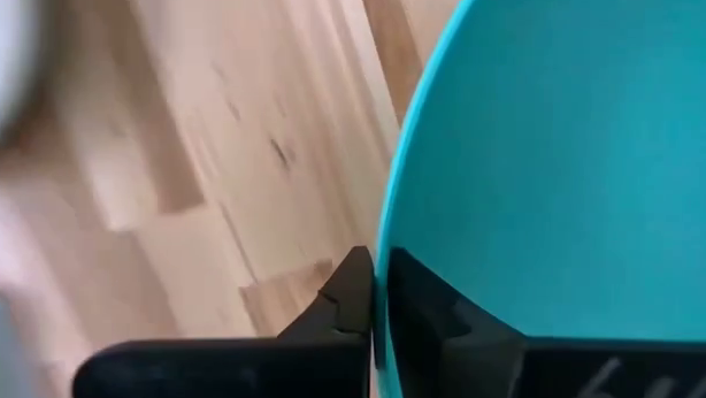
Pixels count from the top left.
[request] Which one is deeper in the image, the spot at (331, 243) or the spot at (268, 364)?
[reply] That's the spot at (331, 243).
